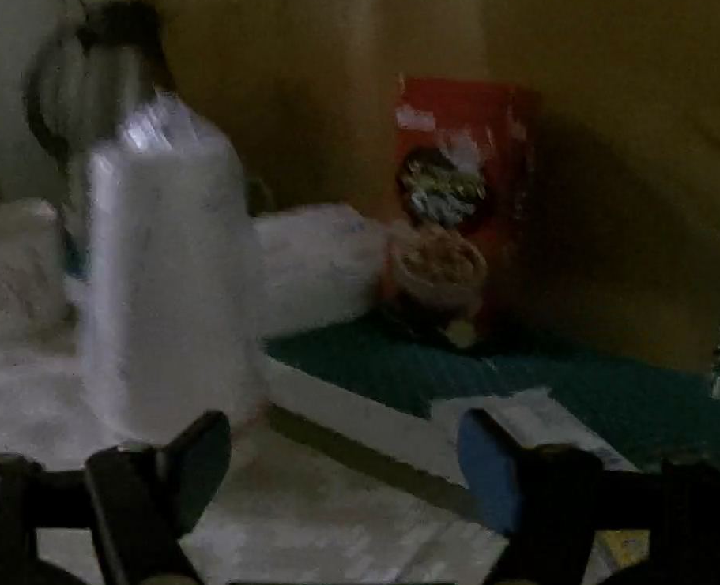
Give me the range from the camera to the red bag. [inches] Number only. 14
